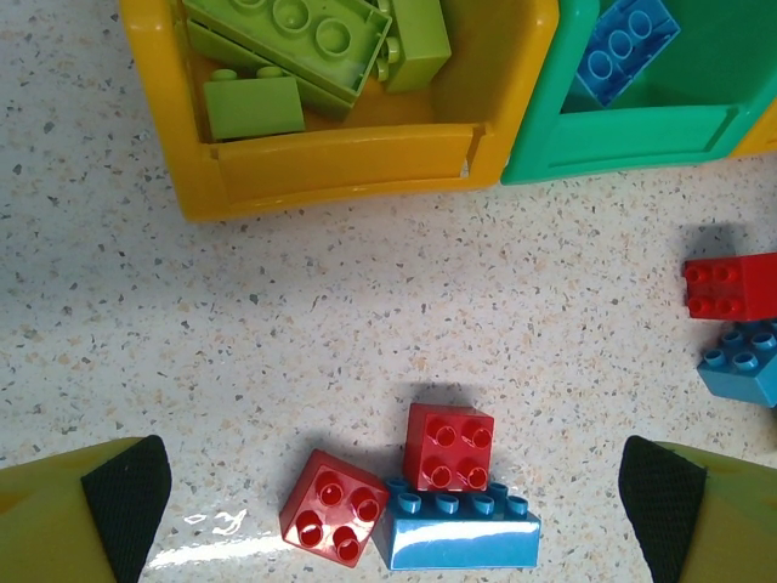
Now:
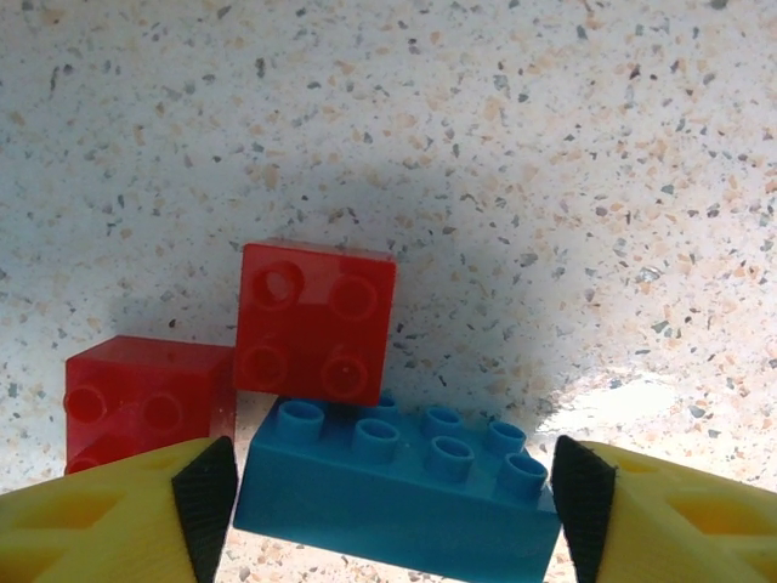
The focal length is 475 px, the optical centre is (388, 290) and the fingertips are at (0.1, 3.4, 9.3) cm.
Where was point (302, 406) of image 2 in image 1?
[447, 495]
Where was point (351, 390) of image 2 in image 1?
[481, 484]
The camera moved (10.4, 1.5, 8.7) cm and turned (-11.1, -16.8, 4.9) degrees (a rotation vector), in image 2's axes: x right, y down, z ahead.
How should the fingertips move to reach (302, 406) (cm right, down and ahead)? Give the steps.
Same point in image 1: (447, 495)
Lens distortion: small
Without the rotation = (447, 495) rotated by (11.1, 16.8, -4.9) degrees = (604, 393)
Disparity in x = 604 - 302 = 302 px
Pixels from centre = 604 - 388 = 216 px
Depth = (focal length * move right - pixels from centre * move ahead) / disparity = (475 * 10.4 - 216 * 8.7) / 302 = (4940 - 1879.2) / 302 = 3060.8 / 302 = 10.1 cm
Right of the camera = (x - centre x) * depth / focal length = (302 - 388) * 10.1 / 475 = -1.8 cm
Down from the camera = (y - centre y) * depth / focal length = (406 - 290) * 10.1 / 475 = 2.5 cm
From the fingertips = (right, down, depth) - fingertips = (-1.8, 2.5, 10.1) - (0.1, 3.4, 9.3) = (-1.9, -0.9, 0.8) cm
Is that point where the fingertips would close? maybe
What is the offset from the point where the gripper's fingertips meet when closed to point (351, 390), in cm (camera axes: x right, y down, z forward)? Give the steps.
Same point in image 1: (481, 484)
Lens distortion: small
Without the rotation = (481, 484) rotated by (11.1, 16.8, -4.9) degrees = (643, 383)
Disparity in x = 643 - 351 = 292 px
Pixels from centre = 643 - 388 = 255 px
Depth = (focal length * move right - pixels from centre * move ahead) / disparity = (475 * 10.4 - 255 * 8.7) / 292 = (4940 - 2218.5) / 292 = 2721.5 / 292 = 9.3 cm
Right of the camera = (x - centre x) * depth / focal length = (351 - 388) * 9.3 / 475 = -0.7 cm
Down from the camera = (y - centre y) * depth / focal length = (390 - 290) * 9.3 / 475 = 2.0 cm
From the fingertips = (right, down, depth) - fingertips = (-0.7, 2.0, 9.3) - (0.1, 3.4, 9.3) = (-0.8, -1.4, 0.0) cm
Is that point where the fingertips would close? maybe
